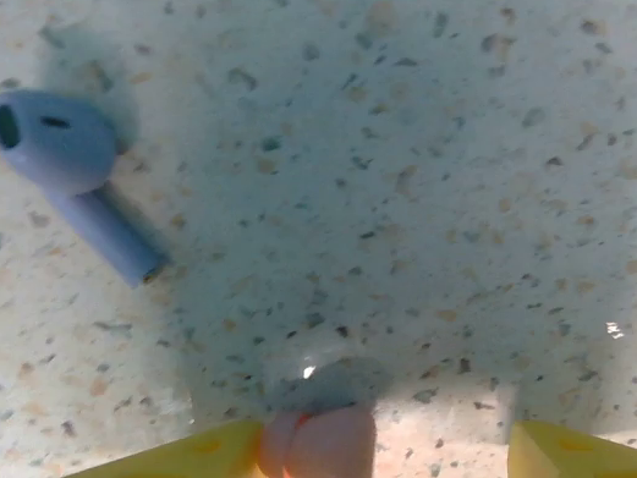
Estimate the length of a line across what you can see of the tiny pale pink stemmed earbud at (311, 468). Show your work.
Physical span ~ 2.1 cm
Endpoints: (261, 468), (373, 468)
Span in pixels = 373 - 261 = 112 px
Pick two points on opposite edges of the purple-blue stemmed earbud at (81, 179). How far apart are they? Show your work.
Physical span ~ 1.5 cm
Endpoints: (54, 206), (118, 143)
Span in pixels = sqrt((118 - 54)**2 + (206 - 143)**2) = 90 px
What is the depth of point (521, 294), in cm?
8.6
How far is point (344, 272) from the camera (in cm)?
8.5
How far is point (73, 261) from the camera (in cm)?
8.4
